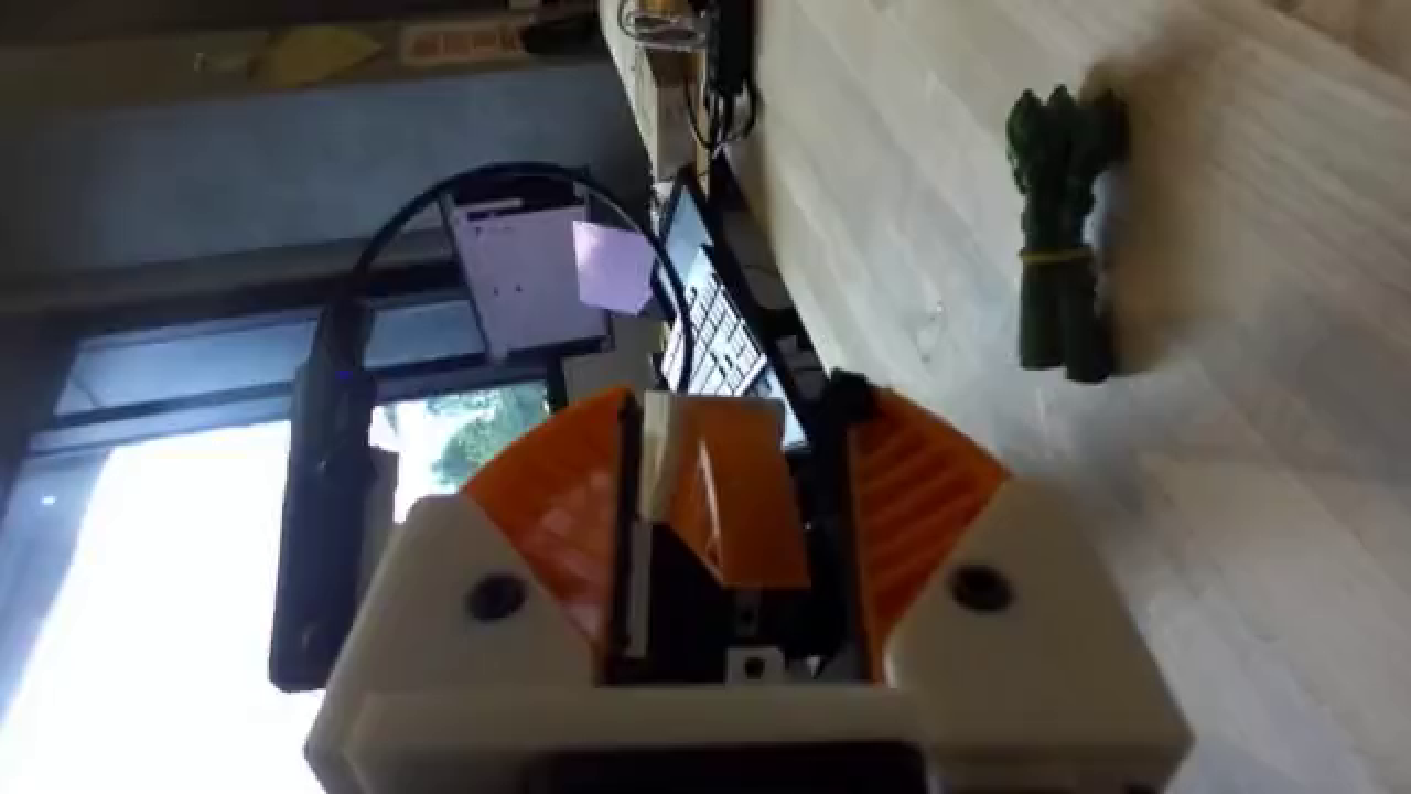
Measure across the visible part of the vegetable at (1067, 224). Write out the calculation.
Actual size ≈ 10.0 cm
Opposite edges: (1067, 91), (1067, 378)
Size in the image = 378 - 91 = 287 px
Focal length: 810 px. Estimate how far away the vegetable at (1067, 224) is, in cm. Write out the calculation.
Distance from the camera = focal length · actual size / size in the image = 810 · 10.0 / 287 = 28.2 cm
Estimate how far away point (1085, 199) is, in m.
0.279
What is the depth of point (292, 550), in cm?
30.1
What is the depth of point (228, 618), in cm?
334.4
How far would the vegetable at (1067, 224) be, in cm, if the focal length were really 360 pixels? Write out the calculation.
Distance from the camera = focal length · actual size / size in the image = 360 · 10.0 / 287 = 12.5 cm
